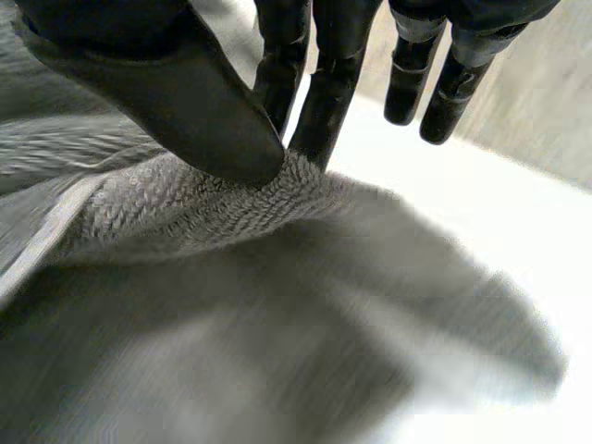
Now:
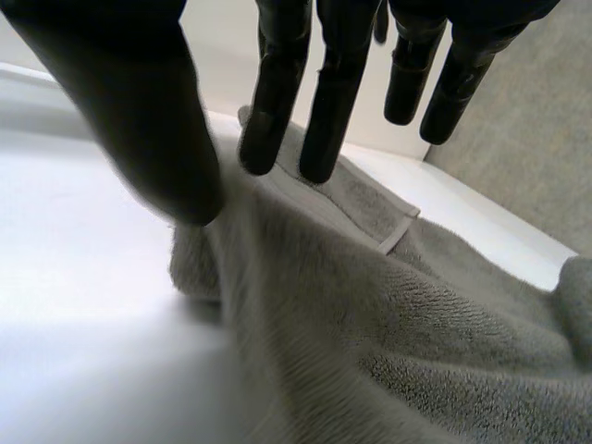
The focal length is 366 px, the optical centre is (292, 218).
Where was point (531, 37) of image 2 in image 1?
out of view
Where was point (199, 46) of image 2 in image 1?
out of view
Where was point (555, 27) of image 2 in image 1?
out of view
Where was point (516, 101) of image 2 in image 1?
out of view
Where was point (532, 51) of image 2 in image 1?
out of view
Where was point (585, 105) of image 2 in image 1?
out of view
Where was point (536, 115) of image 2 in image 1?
out of view
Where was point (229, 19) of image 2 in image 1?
out of view
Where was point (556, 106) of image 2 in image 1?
out of view
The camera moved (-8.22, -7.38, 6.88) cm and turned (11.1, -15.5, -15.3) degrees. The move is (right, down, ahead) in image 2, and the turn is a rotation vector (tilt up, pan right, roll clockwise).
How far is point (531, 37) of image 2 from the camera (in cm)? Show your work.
In image 1: out of view, so can't triangulate
Depth ≈ 71.5 cm
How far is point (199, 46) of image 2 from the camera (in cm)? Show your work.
In image 1: out of view, so can't triangulate
Depth ≈ 56.7 cm
